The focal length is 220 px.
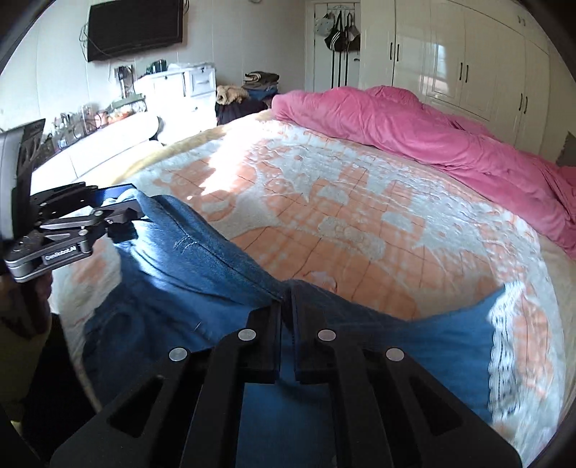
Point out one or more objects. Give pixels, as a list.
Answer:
- jeans (187, 266)

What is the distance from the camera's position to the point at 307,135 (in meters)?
0.599

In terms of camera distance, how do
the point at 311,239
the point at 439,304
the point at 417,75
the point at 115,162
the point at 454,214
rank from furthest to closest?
1. the point at 417,75
2. the point at 115,162
3. the point at 454,214
4. the point at 311,239
5. the point at 439,304

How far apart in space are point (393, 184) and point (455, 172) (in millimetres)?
308

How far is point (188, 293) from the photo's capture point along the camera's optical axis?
18.2 cm

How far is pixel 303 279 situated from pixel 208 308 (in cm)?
11.8

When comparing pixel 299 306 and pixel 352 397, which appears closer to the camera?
pixel 352 397

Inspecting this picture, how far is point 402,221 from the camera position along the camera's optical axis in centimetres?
33.8

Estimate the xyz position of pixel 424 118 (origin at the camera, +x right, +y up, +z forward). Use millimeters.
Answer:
(486, 417, 581)

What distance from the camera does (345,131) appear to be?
660 millimetres

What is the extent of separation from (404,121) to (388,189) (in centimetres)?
36.2

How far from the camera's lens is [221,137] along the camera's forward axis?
0.652 m

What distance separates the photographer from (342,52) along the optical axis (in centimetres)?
221.8

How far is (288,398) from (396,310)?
15.3 centimetres

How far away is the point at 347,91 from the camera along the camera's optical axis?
610 mm

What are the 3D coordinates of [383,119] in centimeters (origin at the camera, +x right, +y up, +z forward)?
(31.1, 37.9, 58.9)

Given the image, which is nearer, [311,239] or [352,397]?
[352,397]

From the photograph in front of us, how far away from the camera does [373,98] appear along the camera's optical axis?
2.019ft
